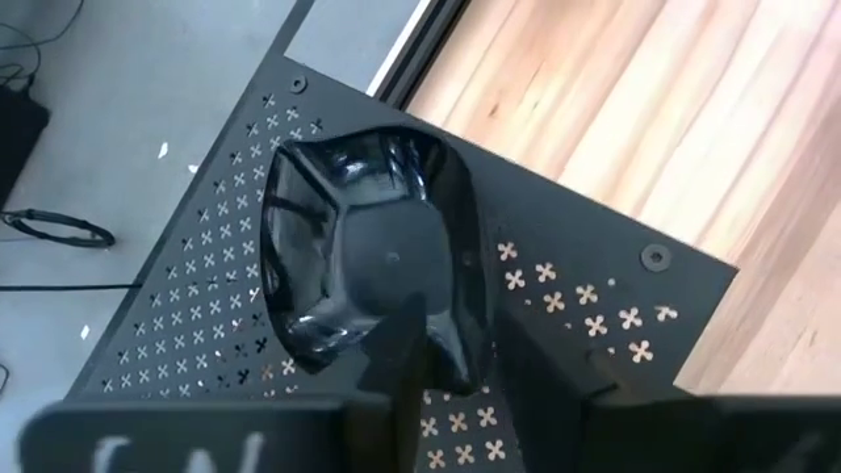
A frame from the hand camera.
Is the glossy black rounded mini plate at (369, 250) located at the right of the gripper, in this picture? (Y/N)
N.

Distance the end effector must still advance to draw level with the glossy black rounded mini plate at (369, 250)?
Around 0.046 m.

